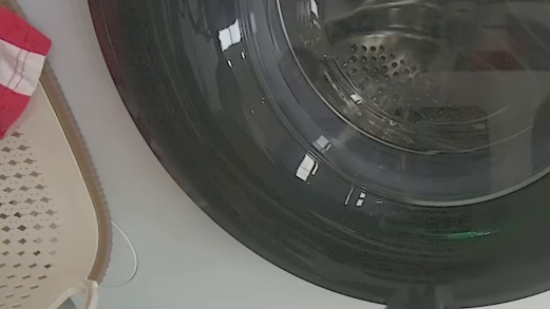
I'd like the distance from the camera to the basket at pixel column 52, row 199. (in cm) 56.0 cm, roughly.
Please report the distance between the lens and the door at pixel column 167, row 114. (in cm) The door at pixel column 167, row 114 sits about 45.4 cm away.
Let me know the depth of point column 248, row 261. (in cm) Maybe 55.9 cm.
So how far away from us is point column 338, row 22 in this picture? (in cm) It's about 45.2 cm away.
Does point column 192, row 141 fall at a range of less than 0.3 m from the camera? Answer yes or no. no
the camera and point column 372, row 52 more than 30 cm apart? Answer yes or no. yes
